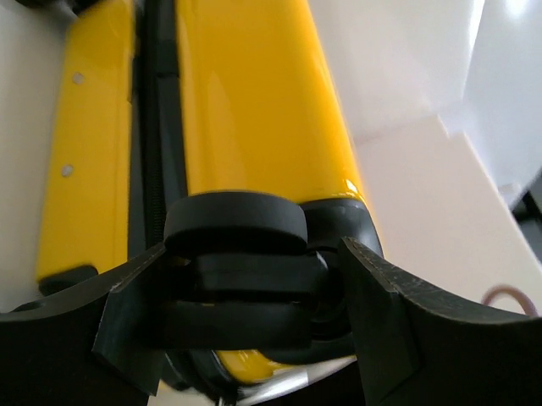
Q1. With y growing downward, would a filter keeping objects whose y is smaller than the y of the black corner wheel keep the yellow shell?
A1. yes

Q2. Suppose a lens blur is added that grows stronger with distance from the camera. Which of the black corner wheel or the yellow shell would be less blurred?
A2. the black corner wheel

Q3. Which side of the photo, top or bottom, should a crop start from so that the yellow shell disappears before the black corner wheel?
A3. top

